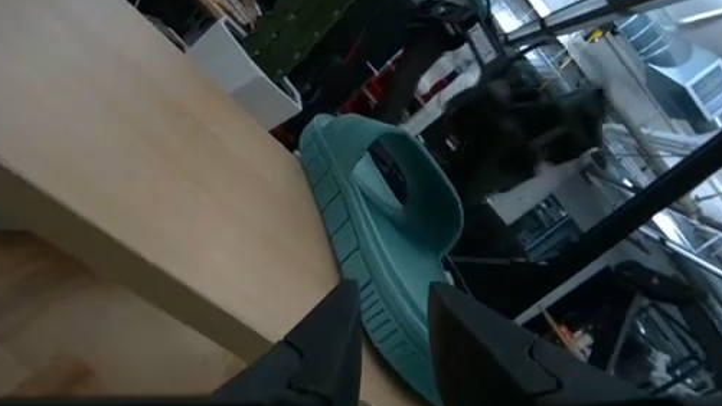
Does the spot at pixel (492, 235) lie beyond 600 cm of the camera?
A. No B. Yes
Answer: A
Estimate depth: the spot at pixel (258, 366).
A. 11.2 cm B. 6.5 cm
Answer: B
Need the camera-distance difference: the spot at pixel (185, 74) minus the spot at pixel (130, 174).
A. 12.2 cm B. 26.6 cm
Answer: A
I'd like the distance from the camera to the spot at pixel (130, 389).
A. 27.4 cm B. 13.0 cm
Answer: A
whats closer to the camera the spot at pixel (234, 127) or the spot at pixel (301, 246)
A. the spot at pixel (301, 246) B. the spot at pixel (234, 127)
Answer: A
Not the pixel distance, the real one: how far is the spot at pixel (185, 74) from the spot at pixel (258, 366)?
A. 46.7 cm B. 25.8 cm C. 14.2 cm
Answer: B
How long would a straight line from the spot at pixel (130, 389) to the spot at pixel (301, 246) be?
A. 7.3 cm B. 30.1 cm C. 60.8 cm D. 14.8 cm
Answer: D
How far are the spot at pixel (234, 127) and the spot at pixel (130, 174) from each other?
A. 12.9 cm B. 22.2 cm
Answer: A
